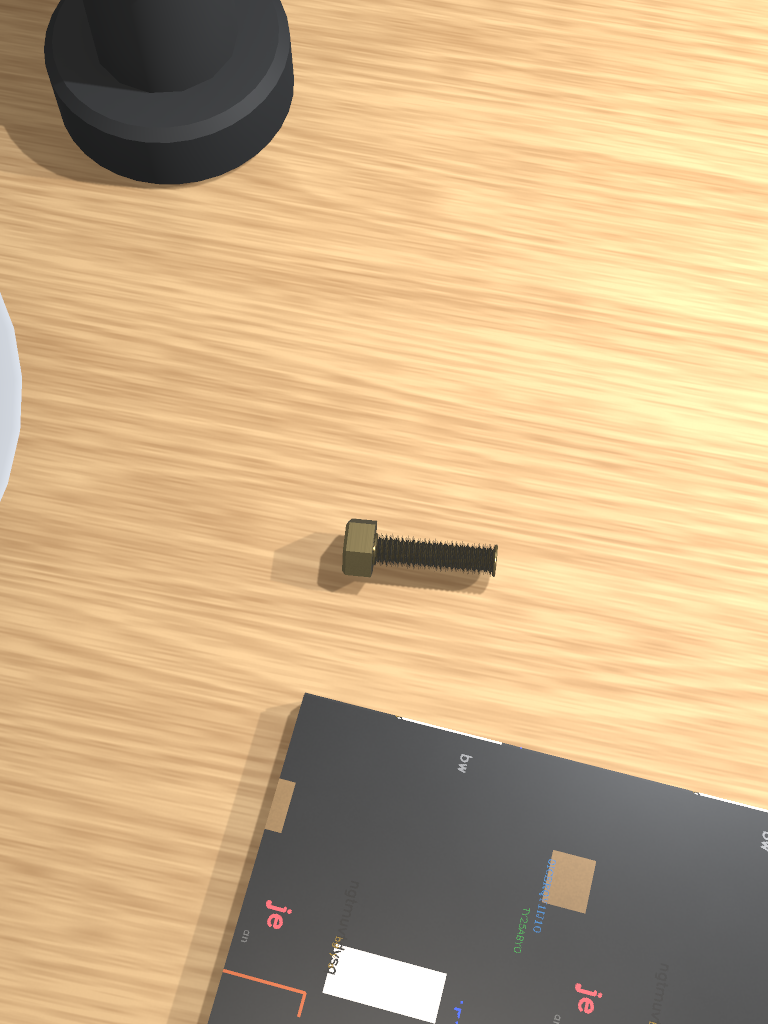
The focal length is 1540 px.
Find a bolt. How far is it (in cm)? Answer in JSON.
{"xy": [379, 549], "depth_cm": 54.0}
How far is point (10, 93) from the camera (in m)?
0.633
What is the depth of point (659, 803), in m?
0.507
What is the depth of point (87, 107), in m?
0.588
